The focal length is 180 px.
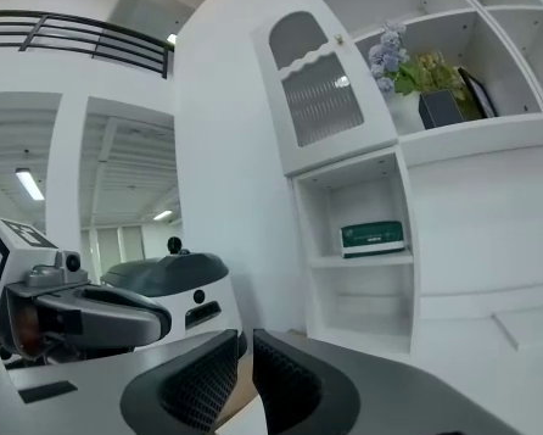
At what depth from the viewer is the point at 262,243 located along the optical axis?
0.93 metres

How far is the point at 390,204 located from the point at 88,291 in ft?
2.47

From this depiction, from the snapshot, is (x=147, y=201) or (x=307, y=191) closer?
(x=307, y=191)

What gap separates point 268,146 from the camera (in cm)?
90.6

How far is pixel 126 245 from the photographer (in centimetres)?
583.0

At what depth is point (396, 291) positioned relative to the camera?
21.75 inches

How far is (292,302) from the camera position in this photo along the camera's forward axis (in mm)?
815

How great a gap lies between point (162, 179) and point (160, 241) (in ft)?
13.12

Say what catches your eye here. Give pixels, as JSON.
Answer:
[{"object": "potted plant", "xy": [413, 72]}]

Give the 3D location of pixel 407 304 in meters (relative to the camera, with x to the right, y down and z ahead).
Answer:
(0.474, 0.283, 0.522)

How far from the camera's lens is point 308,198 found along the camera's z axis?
566mm

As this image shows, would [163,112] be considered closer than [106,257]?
Yes

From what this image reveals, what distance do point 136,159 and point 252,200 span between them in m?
2.65

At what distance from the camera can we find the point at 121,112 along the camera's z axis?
126.5cm

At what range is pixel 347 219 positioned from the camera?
26.36 inches

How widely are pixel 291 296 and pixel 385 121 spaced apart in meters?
0.76

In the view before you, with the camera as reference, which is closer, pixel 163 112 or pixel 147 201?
pixel 163 112

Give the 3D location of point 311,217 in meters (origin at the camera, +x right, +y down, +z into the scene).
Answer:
(0.121, -0.001, 0.558)
